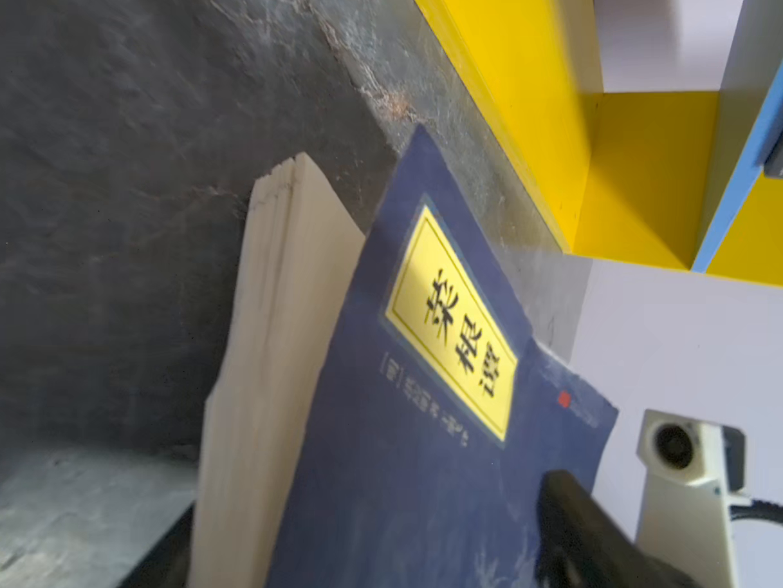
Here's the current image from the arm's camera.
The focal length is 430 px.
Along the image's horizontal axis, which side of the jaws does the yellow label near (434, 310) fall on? right
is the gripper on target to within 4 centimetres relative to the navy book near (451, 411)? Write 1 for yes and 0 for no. 1
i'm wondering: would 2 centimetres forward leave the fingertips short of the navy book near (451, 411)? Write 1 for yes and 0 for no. 1
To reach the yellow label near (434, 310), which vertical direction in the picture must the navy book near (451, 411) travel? up
